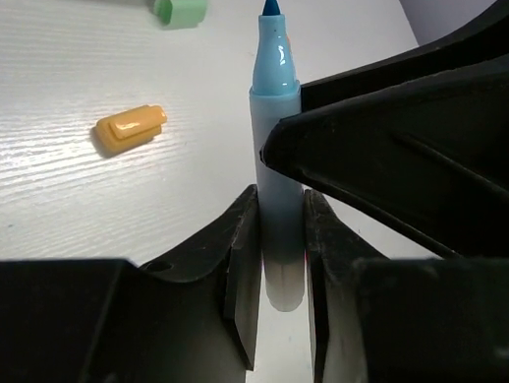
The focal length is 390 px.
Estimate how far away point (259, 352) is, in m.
0.089
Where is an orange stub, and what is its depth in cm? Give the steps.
Position in the image: (130, 127)
Opposite edges: (96, 141), (165, 114)
Size in pixels = √((165 − 96)² + (141 − 114)²) = 74 px
True size ≈ 4.9 cm
Depth = focal length × true size ÷ size in pixels = 390 × 4.9 ÷ 74 = 25.8 cm
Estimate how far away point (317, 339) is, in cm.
3.0
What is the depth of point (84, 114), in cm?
25.5
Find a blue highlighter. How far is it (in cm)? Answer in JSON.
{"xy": [274, 97], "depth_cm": 10.4}
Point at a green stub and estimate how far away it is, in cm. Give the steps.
Position in the image: (182, 9)
Opposite edges: (152, 12), (205, 12)
Size in pixels = 205 − 152 = 53 px
True size ≈ 4.5 cm
Depth = focal length × true size ÷ size in pixels = 390 × 4.5 ÷ 53 = 33.1 cm
